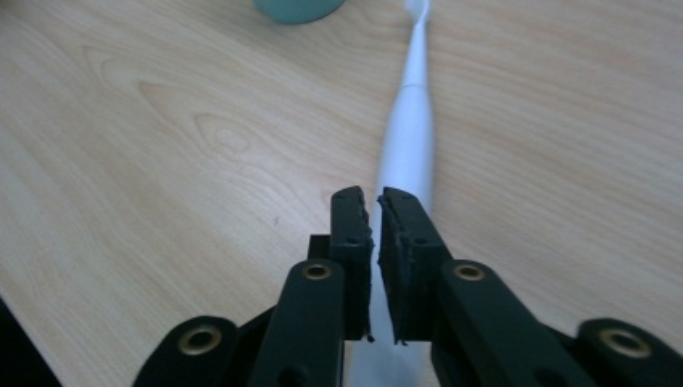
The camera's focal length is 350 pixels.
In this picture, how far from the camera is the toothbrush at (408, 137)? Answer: About 164 millimeters
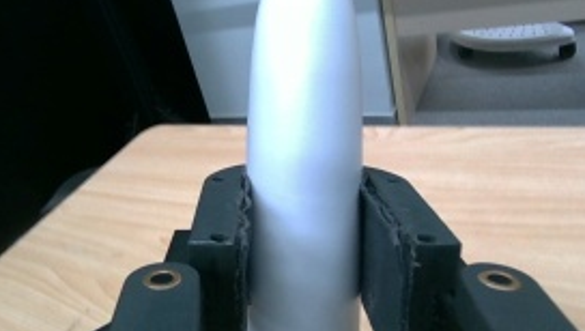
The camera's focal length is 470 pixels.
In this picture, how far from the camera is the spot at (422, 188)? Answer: About 361 millimeters
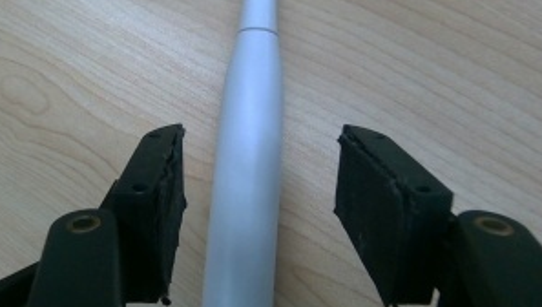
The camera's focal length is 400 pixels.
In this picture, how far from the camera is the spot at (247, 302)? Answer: About 134 millimeters
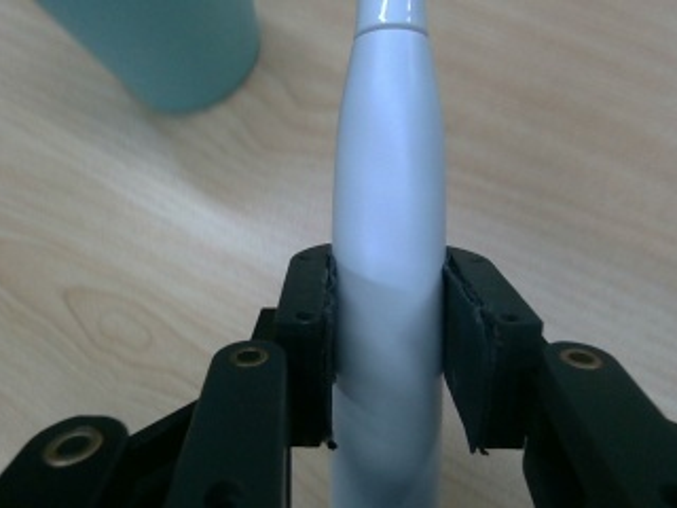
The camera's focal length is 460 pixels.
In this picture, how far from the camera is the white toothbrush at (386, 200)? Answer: About 88 millimeters
